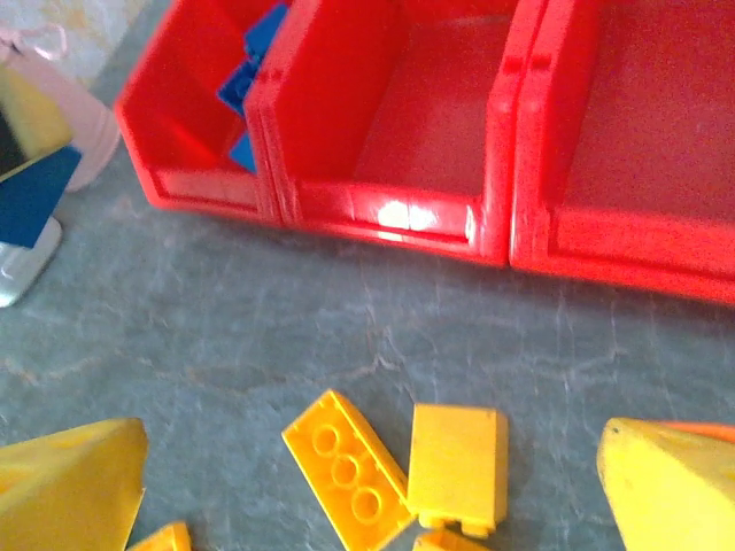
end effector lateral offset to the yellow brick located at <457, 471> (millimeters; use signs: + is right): 31
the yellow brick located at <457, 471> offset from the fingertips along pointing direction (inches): 1.8
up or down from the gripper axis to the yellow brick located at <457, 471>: down
